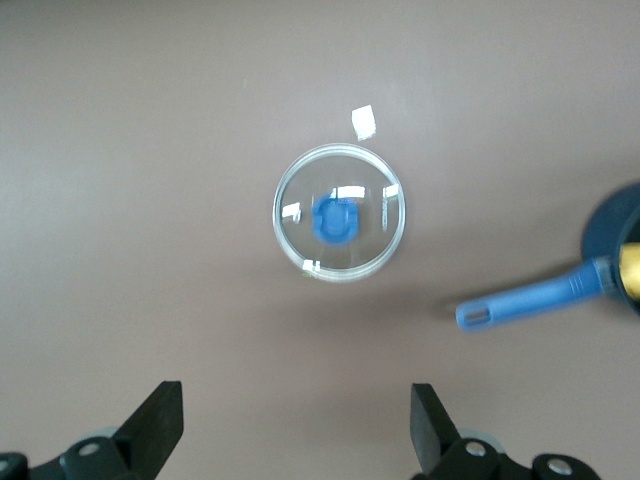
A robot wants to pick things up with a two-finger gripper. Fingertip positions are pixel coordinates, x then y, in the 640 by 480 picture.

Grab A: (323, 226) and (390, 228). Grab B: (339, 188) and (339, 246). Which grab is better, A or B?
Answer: B

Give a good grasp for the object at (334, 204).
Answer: [[307, 218], [366, 217]]

